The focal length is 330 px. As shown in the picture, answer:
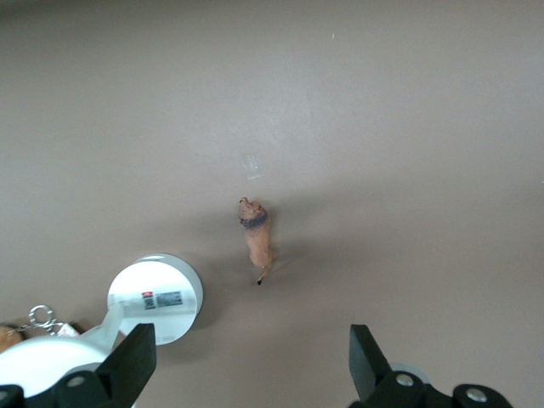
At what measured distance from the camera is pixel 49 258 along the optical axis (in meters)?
0.458

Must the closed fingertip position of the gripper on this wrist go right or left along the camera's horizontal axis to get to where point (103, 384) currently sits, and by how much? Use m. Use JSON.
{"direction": "left", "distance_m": 0.046}

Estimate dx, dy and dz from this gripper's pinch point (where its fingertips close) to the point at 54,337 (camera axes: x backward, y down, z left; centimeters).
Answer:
(-8.5, 3.7, 15.8)

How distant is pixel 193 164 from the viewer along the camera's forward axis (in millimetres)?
440

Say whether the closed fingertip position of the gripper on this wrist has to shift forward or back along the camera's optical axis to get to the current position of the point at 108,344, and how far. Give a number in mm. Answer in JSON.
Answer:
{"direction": "forward", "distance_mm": 111}

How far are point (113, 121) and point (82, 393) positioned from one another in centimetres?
40.5

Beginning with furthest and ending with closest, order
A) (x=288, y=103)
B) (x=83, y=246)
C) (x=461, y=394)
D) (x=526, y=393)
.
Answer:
(x=526, y=393), (x=83, y=246), (x=288, y=103), (x=461, y=394)

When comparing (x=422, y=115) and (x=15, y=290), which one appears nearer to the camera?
(x=422, y=115)

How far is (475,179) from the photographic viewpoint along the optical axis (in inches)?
17.47

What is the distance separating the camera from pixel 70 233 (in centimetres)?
45.3

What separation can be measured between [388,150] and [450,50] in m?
0.147

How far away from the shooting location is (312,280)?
18.29 inches

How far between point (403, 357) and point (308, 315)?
15.5 cm

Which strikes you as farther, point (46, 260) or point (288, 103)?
point (46, 260)

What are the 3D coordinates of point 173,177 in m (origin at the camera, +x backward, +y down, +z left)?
(-0.442, -0.041, 0.135)

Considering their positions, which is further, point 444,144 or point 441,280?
point 441,280

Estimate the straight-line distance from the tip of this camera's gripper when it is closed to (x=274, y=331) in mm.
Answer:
333

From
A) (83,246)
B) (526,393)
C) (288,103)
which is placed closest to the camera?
(288,103)

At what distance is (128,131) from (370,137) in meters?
0.319

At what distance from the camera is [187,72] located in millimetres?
422

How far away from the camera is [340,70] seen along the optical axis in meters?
0.422

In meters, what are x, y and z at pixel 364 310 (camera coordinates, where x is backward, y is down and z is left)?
(-0.471, 0.148, -0.128)

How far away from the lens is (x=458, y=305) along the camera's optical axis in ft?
1.544

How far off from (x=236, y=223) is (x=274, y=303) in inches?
5.02

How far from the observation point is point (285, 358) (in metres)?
0.482

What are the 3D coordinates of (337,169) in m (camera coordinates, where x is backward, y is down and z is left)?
(-0.441, -0.051, -0.085)

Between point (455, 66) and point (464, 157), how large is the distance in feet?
0.388
